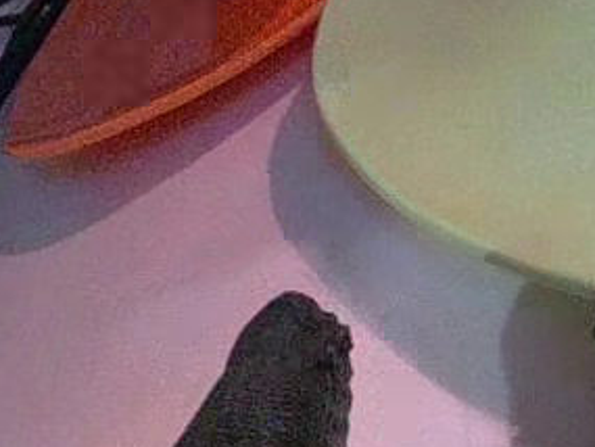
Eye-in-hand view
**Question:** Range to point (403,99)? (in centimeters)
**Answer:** Approximately 16 cm.

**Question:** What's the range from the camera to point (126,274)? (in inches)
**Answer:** Approximately 8 in.

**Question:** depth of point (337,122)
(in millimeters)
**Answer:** Approximately 157 mm.

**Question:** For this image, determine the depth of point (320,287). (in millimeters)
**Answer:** Approximately 159 mm.

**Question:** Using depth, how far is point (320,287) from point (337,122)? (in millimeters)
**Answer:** Approximately 31 mm.

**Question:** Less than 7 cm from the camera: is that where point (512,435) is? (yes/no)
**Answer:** No.

